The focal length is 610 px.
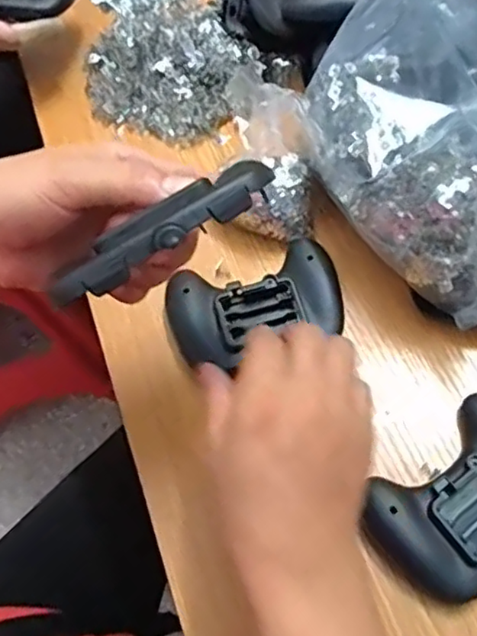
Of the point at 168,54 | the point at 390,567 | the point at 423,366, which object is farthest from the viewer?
the point at 168,54

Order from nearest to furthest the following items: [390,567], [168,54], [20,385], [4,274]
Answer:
1. [4,274]
2. [390,567]
3. [168,54]
4. [20,385]

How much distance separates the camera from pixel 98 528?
0.62 m

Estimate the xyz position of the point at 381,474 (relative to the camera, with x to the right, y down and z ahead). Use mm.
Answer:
(91, 99, 380)

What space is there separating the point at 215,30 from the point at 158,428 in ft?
1.17

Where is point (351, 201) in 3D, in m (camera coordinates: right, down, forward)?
(0.078, -0.080, 0.416)

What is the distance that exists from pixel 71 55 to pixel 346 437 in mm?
468

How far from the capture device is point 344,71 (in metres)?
0.42

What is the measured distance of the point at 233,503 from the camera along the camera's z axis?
279mm

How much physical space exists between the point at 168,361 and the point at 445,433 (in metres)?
0.20

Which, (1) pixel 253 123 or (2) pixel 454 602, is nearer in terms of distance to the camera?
(2) pixel 454 602

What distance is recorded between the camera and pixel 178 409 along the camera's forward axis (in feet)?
1.44

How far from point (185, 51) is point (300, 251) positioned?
0.744 ft

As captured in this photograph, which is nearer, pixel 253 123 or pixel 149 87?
pixel 253 123

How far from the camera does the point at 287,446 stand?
0.28 meters

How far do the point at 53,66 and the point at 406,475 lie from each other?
0.48 m

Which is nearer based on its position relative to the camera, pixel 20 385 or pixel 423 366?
pixel 423 366

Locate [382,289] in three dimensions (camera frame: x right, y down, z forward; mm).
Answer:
(109, -22, 454)

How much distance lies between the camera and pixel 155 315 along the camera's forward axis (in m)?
0.46

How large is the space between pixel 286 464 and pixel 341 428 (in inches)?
1.28

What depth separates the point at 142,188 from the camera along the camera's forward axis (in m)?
0.28

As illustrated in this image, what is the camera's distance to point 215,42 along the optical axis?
1.792 ft

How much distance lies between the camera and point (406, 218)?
1.234ft
